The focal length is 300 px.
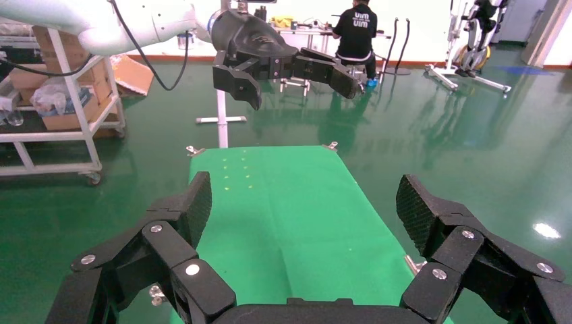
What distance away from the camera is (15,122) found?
2.047 metres

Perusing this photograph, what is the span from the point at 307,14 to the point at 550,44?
4.402 metres

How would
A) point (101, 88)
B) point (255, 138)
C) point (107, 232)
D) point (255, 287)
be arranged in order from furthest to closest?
point (255, 138)
point (101, 88)
point (107, 232)
point (255, 287)

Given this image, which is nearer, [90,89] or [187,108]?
[90,89]

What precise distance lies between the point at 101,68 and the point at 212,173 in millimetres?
1954

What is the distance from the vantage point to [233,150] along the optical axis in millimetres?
1259

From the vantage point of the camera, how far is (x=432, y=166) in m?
2.727

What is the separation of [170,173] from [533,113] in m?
4.352

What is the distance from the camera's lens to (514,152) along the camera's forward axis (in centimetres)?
293.7

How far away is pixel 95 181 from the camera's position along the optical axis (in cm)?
215.1

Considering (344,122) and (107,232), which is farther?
(344,122)

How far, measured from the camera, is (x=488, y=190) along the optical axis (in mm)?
2447

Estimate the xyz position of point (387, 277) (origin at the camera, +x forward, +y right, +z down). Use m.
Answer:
(0.726, 0.247, 0.278)

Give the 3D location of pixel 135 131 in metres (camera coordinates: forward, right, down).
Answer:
(2.890, -1.500, -0.336)

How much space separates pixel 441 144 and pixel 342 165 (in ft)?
7.769

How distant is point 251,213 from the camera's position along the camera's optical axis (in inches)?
36.47

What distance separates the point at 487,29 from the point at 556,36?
191.4 cm

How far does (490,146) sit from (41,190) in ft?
13.178

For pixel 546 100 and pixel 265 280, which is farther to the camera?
pixel 546 100

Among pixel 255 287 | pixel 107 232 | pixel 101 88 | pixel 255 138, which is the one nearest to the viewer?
pixel 255 287

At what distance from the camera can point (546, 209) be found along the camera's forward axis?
2.246 m

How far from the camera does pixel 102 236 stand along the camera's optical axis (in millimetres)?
1762

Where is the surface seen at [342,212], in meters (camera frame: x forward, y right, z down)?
(0.927, 0.171, 0.150)
